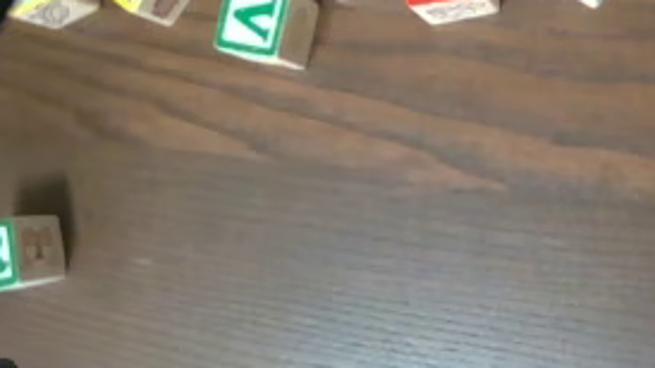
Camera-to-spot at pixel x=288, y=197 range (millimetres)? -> 337
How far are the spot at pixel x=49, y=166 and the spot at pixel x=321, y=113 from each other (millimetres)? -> 143
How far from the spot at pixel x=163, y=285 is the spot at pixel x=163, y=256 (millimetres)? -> 13
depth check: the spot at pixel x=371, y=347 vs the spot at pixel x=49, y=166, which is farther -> spot at pixel x=49, y=166
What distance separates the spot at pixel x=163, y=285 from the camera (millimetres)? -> 360
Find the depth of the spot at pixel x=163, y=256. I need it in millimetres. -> 360
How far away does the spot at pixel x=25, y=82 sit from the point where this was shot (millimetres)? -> 395
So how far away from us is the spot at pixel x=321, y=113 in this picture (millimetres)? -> 332
